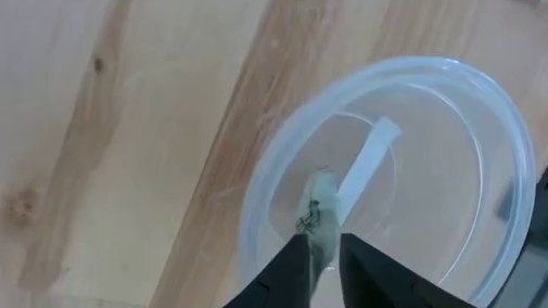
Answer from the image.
### Determine whether the pale sachet-like strip located at (365, 166) is within 3.9 centimetres of the end-effector fingertips.
a) No
b) Yes
a)

### How far is the sachet located at (318, 210) from where the fingertips are in cm?
1.2 centimetres

